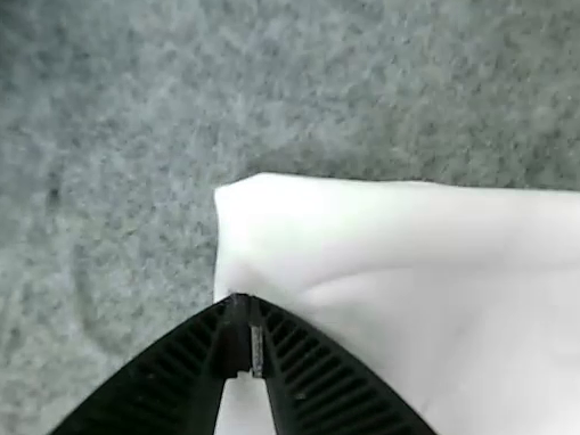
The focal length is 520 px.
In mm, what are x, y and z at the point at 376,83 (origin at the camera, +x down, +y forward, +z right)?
(-30, 119, 20)

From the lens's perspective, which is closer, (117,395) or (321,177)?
(117,395)

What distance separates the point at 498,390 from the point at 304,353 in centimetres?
6.0

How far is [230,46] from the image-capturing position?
0.11 meters

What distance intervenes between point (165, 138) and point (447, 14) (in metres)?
0.07

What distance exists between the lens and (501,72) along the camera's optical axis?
0.12 meters

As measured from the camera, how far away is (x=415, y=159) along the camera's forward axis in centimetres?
12.4

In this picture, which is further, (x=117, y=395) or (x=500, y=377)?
(x=500, y=377)

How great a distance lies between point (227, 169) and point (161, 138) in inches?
0.64

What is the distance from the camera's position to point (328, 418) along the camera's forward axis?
86 mm

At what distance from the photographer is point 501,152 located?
127 millimetres

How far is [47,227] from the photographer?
117 mm

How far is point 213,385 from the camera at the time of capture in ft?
0.33

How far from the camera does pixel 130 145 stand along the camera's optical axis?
0.12m

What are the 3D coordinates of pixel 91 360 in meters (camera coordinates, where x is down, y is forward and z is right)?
(0.035, 0.126, -0.049)

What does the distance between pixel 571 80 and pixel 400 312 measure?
67mm

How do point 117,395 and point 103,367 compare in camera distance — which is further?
point 103,367

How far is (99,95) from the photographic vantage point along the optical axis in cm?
11.1

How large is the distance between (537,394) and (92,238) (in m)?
0.12

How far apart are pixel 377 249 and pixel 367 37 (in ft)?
0.16

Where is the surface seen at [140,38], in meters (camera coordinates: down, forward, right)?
(-0.038, 0.110, -0.032)
